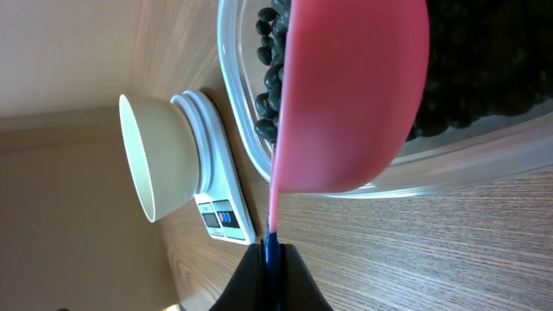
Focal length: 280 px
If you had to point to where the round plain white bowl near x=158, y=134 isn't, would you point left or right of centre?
Right.
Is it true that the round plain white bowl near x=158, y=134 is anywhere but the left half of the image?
No.
